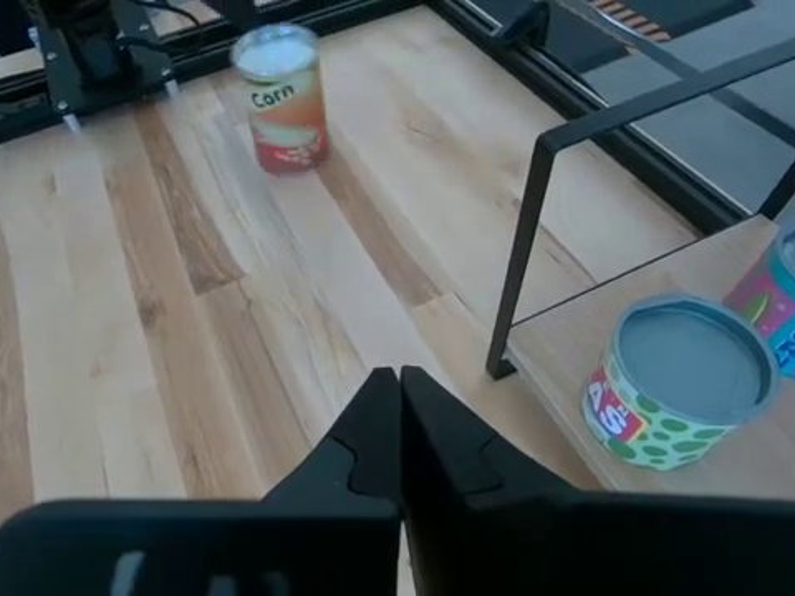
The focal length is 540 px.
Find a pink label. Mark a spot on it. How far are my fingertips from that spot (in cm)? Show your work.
Where the fingertips would meet: pixel (389, 394), depth ≈ 10.9 cm
Pink label: pixel (761, 303), depth ≈ 26.7 cm
Forward = object depth - fingertip depth = 26.7 - 10.9 = 15.8 cm
Right of the fingertips ≈ 20.3 cm
Down from the fingertips ≈ -1.8 cm
Total distance = √(forward² + right² + down²) = √(15.8² + 20.3² + (-1.8)²) = 25.8 cm
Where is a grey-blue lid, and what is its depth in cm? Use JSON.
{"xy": [694, 356], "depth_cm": 23.3}
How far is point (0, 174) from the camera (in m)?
0.519
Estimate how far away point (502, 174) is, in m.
0.450
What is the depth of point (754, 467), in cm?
25.2
